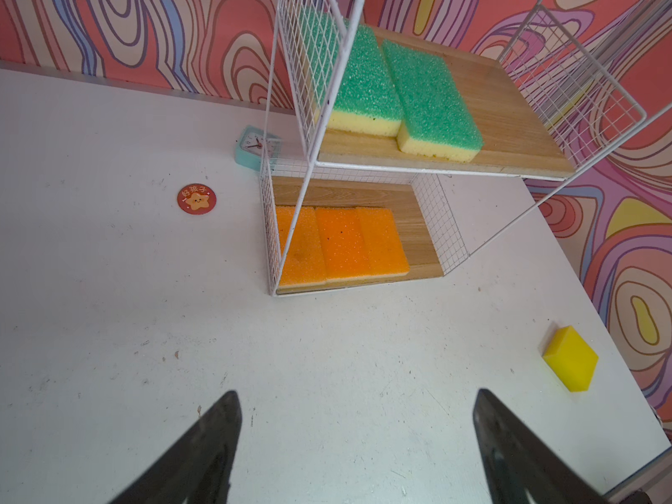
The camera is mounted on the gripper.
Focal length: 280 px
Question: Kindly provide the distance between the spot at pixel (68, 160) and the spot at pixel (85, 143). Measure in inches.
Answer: around 1.4 in

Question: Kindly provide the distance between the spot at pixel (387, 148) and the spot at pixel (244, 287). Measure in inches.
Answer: around 10.6 in

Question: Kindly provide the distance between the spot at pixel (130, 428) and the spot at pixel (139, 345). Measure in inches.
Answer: around 3.0 in

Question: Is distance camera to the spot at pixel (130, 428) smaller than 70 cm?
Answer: yes

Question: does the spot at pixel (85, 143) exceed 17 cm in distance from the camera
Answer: yes

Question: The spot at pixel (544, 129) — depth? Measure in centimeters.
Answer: around 31.1 cm

